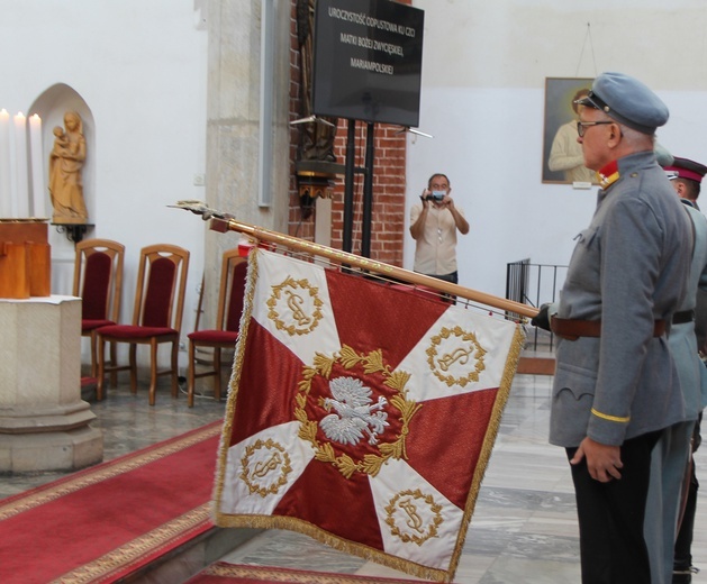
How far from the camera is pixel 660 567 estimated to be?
2.74m

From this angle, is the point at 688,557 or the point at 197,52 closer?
the point at 688,557

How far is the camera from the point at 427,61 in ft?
38.4

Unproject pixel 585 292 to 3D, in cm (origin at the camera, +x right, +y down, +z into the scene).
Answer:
(54, 0, 260)

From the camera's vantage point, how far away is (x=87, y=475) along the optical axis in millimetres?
4953

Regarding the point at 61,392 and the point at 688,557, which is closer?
the point at 688,557

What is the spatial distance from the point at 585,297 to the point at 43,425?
10.5ft

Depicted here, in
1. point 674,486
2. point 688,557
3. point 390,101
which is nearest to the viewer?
point 674,486

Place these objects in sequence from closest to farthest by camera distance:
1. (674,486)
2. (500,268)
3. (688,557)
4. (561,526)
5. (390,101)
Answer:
1. (674,486)
2. (688,557)
3. (561,526)
4. (390,101)
5. (500,268)

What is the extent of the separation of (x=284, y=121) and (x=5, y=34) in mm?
2134

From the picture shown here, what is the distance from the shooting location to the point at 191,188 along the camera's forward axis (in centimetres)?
755

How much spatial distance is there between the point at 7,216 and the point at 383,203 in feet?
23.0

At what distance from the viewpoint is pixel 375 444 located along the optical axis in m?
3.40

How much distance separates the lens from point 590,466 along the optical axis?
2.56 m

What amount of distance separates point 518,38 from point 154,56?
5.23 m

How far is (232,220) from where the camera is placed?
11.1 feet

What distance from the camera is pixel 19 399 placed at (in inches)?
199

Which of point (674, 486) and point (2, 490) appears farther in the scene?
point (2, 490)

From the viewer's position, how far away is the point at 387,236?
38.3 feet

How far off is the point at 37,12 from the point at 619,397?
20.9 ft

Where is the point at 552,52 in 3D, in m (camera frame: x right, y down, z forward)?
(2.08, -2.51, 11.57)

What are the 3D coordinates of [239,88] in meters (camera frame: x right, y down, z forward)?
(-0.74, -1.34, 7.24)

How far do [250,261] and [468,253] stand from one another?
8.56m
